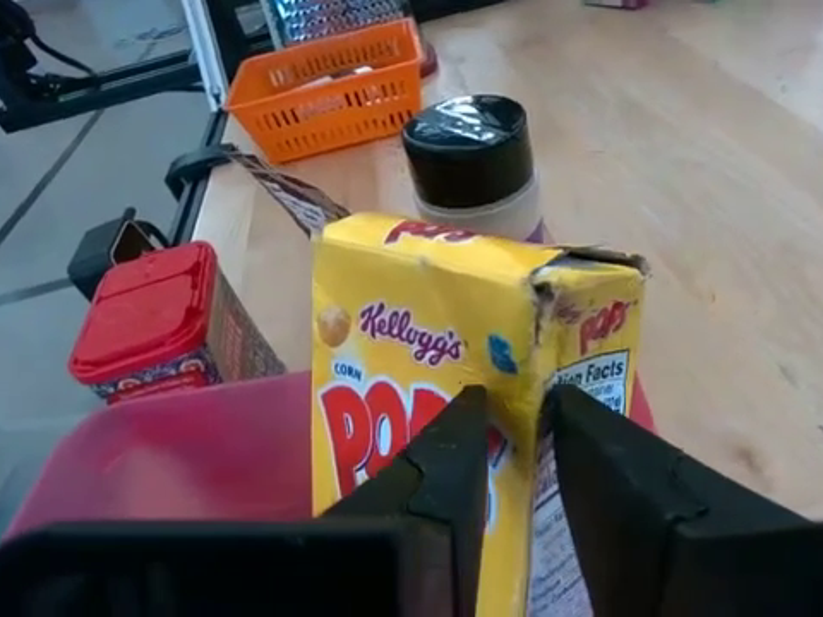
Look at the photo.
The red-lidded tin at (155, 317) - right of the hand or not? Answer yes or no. no
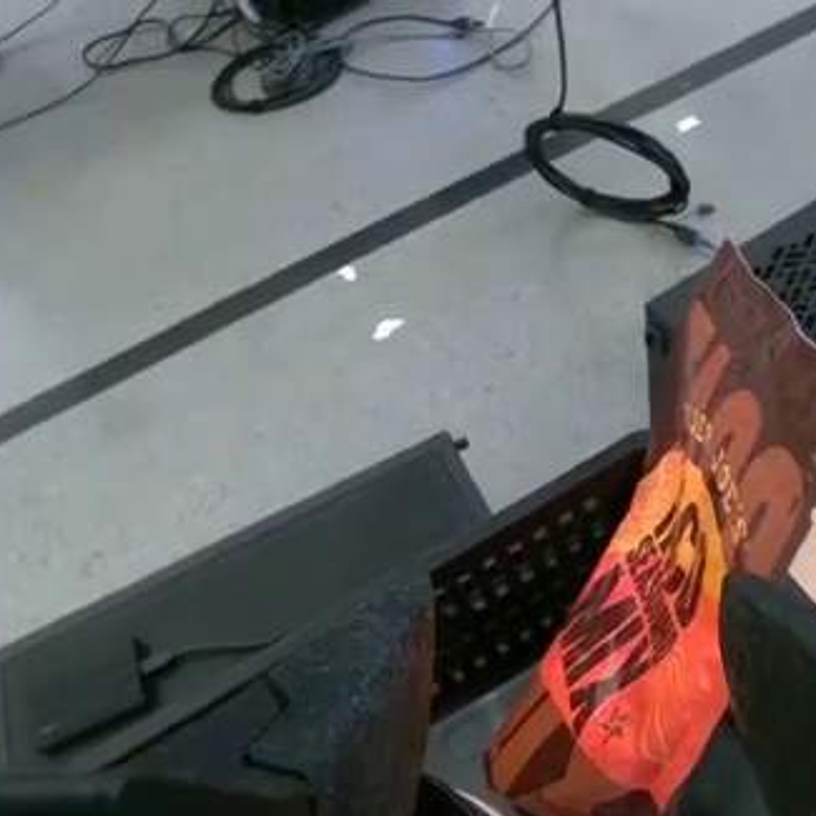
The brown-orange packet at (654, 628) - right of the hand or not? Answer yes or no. yes
